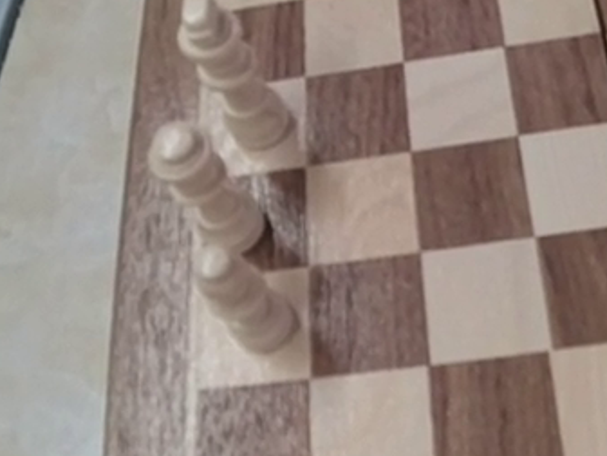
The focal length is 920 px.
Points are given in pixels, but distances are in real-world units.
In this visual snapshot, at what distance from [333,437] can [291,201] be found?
6.7 cm

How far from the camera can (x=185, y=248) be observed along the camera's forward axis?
255mm

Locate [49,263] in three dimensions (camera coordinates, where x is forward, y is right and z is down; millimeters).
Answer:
(294, -82, 12)

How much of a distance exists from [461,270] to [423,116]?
48mm

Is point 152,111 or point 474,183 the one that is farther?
point 152,111

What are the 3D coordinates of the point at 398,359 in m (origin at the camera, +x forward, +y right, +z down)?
(0.226, 0.023, 0.032)

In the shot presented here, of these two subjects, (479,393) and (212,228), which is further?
(212,228)

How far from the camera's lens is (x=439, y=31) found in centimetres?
26.6

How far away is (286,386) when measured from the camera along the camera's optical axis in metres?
0.231

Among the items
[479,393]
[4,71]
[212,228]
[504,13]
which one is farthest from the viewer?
[4,71]

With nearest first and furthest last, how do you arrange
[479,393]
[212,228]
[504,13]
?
1. [479,393]
2. [212,228]
3. [504,13]

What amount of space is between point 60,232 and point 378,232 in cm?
11.4

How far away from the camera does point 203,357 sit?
0.240 meters

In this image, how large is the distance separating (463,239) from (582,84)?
0.188 ft

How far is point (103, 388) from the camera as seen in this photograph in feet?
0.887

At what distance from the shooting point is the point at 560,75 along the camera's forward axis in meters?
0.250

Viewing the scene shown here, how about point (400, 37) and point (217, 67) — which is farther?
point (400, 37)

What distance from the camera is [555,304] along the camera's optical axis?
0.222m

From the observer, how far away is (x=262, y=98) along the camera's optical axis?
9.93 inches

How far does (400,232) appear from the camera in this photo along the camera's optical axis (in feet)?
0.791

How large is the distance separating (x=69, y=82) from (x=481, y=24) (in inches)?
5.92

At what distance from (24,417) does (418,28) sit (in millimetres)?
166

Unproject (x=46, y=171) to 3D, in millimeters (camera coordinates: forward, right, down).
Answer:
(311, -88, -19)
